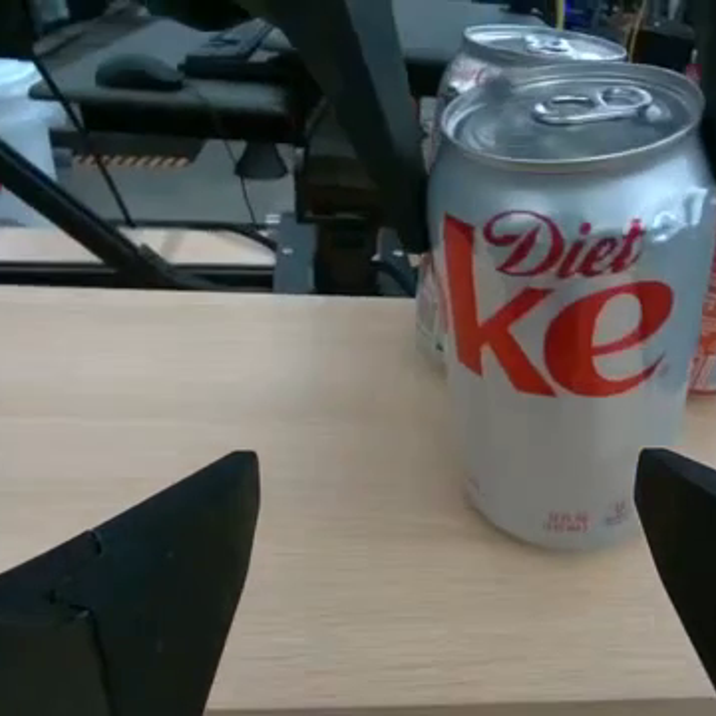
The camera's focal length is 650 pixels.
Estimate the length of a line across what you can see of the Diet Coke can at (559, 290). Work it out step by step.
Physical span ≈ 12.7 cm
Endpoints: (525, 541), (592, 54)
Apparent span = √((592 - 525)² + (541 - 54)²) = 492 px
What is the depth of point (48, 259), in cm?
59.0
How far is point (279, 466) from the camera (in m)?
0.218
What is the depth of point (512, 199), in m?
0.124
